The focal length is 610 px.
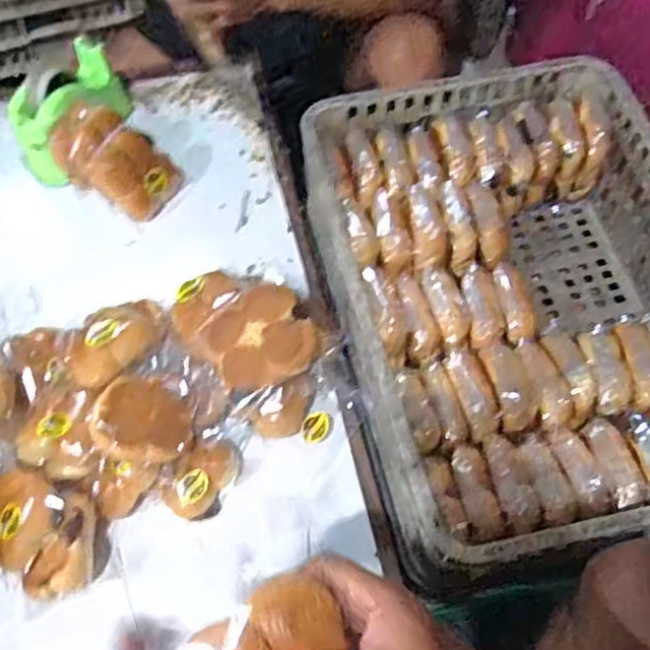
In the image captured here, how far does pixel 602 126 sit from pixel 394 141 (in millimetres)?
260

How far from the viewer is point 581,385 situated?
65.0 centimetres

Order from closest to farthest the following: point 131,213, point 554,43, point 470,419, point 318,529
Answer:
1. point 470,419
2. point 318,529
3. point 131,213
4. point 554,43

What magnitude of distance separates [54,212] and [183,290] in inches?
14.12

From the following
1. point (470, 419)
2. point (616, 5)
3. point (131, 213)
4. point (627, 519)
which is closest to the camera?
point (627, 519)

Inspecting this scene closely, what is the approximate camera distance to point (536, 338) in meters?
0.694

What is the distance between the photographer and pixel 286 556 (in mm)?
700

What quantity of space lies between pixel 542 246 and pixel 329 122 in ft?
1.042

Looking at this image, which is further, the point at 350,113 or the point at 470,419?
the point at 350,113

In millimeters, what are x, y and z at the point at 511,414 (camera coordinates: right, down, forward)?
(193, 99, 624)

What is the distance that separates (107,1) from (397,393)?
987 millimetres

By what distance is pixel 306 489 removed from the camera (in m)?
0.731

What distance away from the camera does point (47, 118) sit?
0.936m

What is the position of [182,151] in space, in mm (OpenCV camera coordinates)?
(-220, -245, 1041)

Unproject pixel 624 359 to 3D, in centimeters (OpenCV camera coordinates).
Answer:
(32.4, 4.5, 66.7)

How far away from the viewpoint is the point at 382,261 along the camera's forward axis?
2.537ft

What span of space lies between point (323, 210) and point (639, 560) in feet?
1.653

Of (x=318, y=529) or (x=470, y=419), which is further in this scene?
(x=318, y=529)

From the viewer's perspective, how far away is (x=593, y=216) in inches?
35.09

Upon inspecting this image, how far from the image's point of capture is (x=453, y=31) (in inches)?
57.86

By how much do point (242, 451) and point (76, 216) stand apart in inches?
18.78

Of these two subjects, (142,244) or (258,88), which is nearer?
(142,244)

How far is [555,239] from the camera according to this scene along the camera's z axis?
2.848ft
